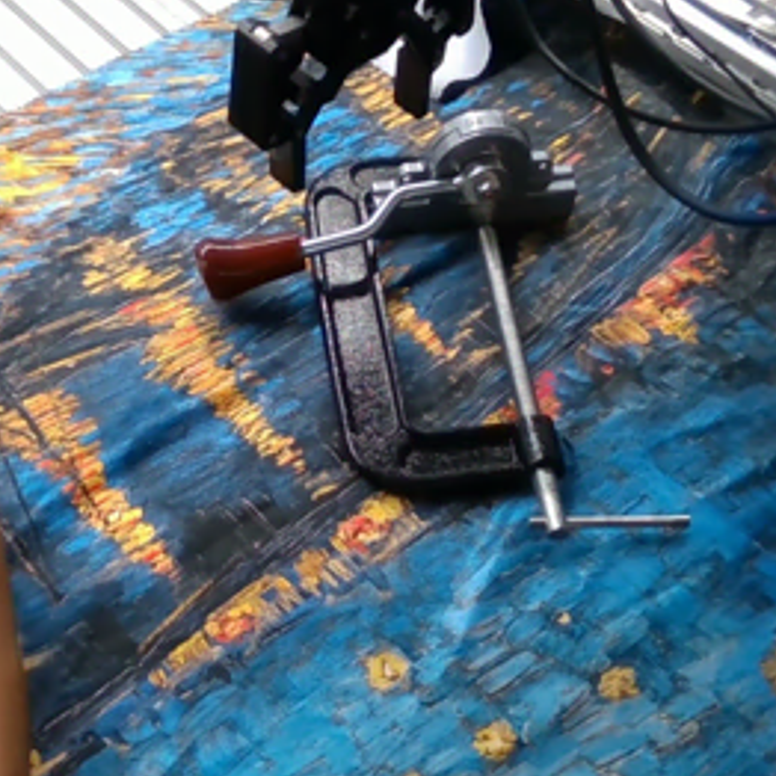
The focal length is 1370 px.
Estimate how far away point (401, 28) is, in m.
0.689
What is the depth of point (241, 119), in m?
0.680
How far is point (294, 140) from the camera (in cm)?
69.8
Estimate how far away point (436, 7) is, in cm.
73.7
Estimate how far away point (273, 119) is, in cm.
67.0
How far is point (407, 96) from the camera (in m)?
0.760
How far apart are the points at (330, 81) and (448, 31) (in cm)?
9.7
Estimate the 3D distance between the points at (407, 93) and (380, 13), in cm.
8.6
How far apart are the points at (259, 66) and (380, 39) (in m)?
0.077
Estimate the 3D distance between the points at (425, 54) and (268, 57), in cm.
12.4
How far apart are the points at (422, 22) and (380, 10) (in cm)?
2.9
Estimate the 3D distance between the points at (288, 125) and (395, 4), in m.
0.078
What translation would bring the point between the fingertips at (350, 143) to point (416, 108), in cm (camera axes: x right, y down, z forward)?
3.6, -2.2, 1.1
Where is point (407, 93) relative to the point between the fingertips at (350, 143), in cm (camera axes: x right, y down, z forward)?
3.2, -3.0, 1.0
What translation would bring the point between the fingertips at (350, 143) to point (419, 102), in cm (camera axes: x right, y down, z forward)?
3.8, -2.4, 0.6
